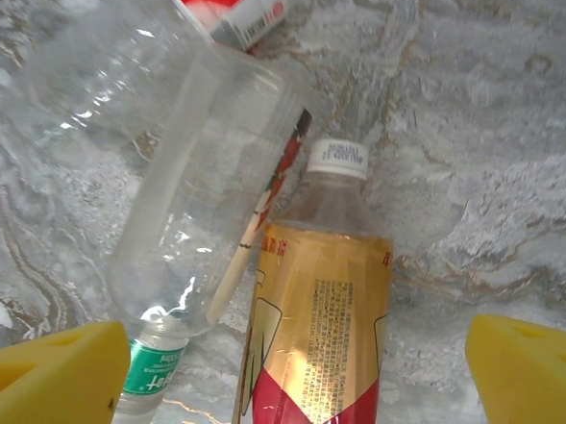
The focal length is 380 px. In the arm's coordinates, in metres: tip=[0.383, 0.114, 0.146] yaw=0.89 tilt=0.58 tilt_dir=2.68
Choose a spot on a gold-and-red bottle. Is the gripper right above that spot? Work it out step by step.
Gold-and-red bottle: at (321, 328)
Going straight down, the gripper lands at: (319, 295)
Offset right in the picture ≈ 0.001 m
Offset up in the picture ≈ -0.014 m
Picture right, in the arm's axes = (cos(yaw), sin(yaw)) = (cos(0.89), sin(0.89)) = (0.629, 0.777)
Picture up, in the arm's axes = (-sin(yaw), cos(yaw)) = (-0.777, 0.629)
Move = offset right × picture right + offset up × picture up = 0.001 × (0.629, 0.777) + (-0.014) × (-0.777, 0.629) = (0.012, -0.008) m
New position = tip + move = (0.383, 0.114) + (0.012, -0.008) = (0.395, 0.106) m
Length of the move = √(0.012² + (-0.008)²) = 0.014 m
Lined up (within 0.02 m)? 0.014 < 0.02, so yes
